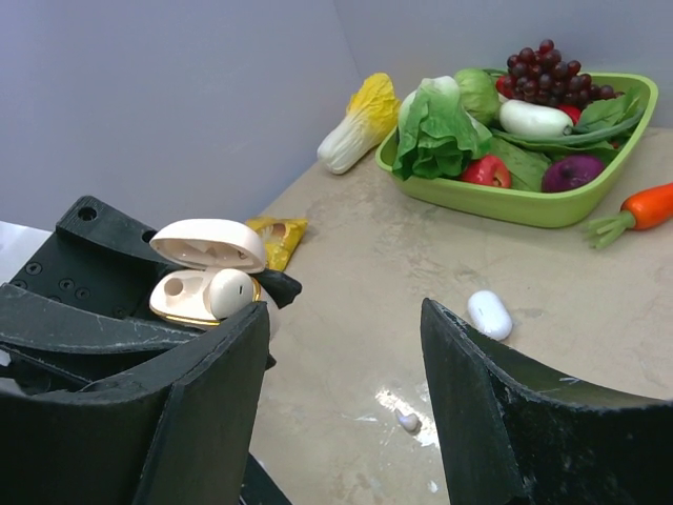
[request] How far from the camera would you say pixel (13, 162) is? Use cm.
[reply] about 59.0cm
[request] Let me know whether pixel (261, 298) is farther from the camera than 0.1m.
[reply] yes
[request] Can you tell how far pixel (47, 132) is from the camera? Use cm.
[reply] about 60.5cm
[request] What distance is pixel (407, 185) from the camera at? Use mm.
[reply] about 656mm
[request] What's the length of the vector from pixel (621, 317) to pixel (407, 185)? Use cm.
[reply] about 34.4cm
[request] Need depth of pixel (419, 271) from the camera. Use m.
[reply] about 0.586m
